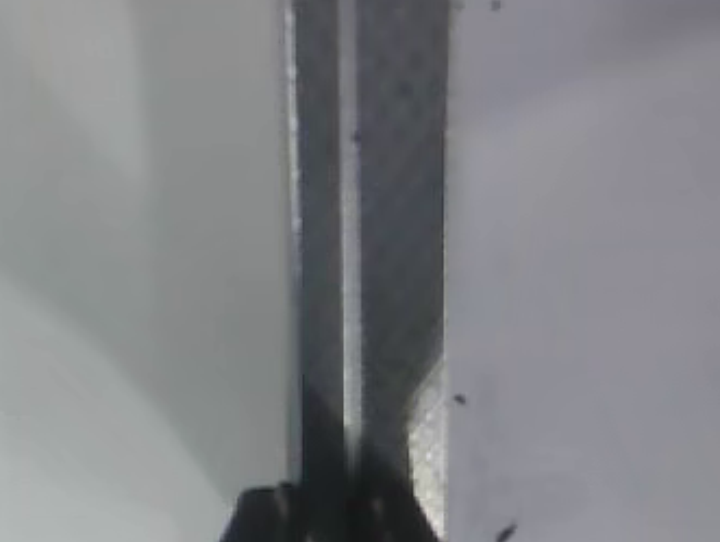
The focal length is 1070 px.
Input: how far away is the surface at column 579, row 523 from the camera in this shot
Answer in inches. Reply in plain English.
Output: The camera is separated from the surface at column 579, row 523 by 4.6 inches.
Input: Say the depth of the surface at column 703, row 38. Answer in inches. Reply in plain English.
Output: The surface at column 703, row 38 sits 3.9 inches from the camera.
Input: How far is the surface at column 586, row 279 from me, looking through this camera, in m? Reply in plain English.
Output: Seen from the camera, the surface at column 586, row 279 lies at a depth of 0.106 metres.
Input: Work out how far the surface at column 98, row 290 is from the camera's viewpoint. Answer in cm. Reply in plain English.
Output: The surface at column 98, row 290 has a depth from the camera of 10.9 centimetres.
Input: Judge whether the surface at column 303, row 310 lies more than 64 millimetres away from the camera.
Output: yes
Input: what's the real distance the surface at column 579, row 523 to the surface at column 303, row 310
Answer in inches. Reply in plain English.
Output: The surface at column 579, row 523 and the surface at column 303, row 310 sit about 1.5 inches from each other.
